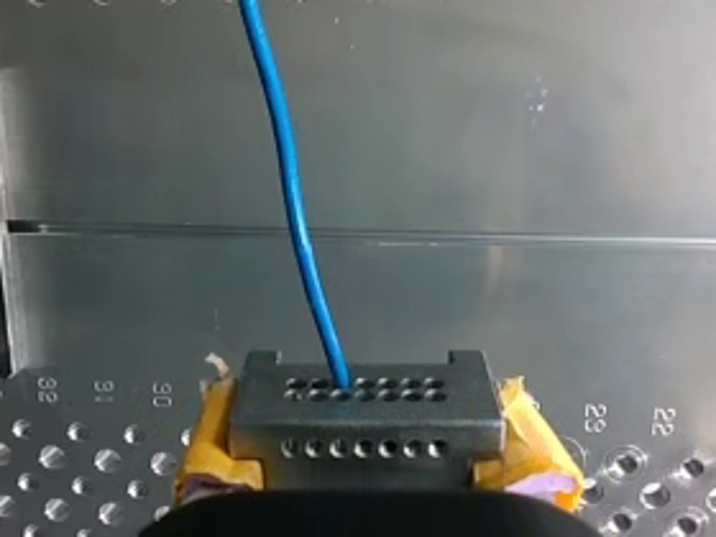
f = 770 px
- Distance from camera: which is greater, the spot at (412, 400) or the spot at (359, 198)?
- The spot at (359, 198)
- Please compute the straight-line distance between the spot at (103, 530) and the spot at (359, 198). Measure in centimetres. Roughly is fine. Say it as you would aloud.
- Fifteen centimetres
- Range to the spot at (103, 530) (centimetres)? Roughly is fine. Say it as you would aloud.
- Twenty-seven centimetres
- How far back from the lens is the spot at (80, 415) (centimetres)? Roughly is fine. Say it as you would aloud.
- Twenty-six centimetres
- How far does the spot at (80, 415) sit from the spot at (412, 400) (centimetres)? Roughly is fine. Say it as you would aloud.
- Eighteen centimetres
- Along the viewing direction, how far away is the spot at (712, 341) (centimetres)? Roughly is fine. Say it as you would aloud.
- Twenty-three centimetres
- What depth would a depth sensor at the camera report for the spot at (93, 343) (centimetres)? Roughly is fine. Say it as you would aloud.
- Twenty-five centimetres
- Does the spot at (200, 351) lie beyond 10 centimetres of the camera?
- Yes
